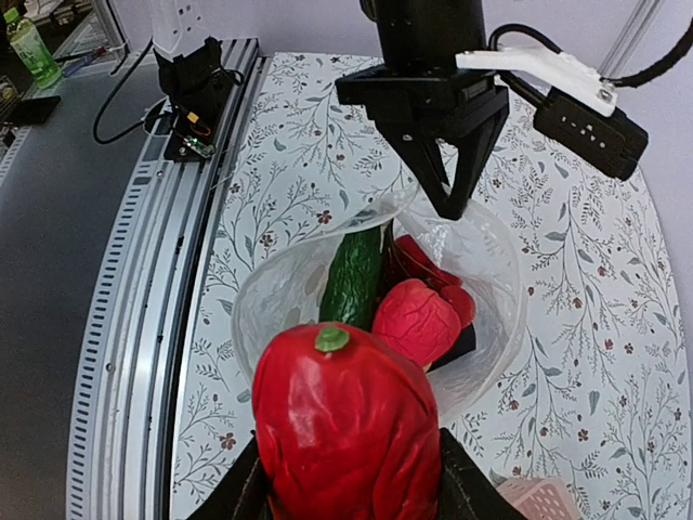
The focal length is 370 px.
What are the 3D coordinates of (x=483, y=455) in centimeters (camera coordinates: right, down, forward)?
(14.8, 21.6, 34.4)

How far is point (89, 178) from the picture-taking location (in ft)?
1.56

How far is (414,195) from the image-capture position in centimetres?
23.8

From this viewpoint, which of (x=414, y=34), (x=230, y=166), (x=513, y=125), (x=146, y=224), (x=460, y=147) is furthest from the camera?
(x=513, y=125)

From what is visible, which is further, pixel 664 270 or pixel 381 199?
pixel 664 270

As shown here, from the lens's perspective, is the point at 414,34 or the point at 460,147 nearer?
the point at 414,34

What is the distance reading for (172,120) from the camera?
1.587 ft

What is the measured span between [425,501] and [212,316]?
369 mm

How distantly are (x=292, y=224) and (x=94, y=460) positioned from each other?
1.263 feet

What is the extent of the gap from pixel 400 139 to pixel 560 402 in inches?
14.50

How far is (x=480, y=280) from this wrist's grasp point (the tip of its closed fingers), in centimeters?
15.6

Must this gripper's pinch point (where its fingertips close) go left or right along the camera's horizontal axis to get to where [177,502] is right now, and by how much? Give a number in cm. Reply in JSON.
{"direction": "left", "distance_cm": 18.7}

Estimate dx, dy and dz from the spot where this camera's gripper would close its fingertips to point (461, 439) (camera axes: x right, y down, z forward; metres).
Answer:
(0.121, 0.144, 0.259)

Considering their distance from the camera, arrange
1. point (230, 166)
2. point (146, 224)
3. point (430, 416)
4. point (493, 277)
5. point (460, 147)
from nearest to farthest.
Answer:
point (430, 416) → point (460, 147) → point (493, 277) → point (146, 224) → point (230, 166)

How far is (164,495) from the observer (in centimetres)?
31.3

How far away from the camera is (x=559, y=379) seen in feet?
1.24

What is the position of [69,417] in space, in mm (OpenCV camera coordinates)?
(-341, 196, 333)

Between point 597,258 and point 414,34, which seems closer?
point 414,34

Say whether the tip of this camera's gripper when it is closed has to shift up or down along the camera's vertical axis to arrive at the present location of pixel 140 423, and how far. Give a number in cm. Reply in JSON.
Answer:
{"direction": "down", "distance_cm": 13.4}

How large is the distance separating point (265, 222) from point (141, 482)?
349mm

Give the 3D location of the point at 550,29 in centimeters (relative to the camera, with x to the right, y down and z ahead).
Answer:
(38.8, -43.5, 54.0)

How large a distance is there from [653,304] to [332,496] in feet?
1.91

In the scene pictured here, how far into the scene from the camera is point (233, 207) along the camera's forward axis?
0.46 meters

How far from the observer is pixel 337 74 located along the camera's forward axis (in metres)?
0.57

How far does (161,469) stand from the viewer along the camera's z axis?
0.33 meters

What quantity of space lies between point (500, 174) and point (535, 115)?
380 millimetres

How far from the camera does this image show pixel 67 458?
311 mm
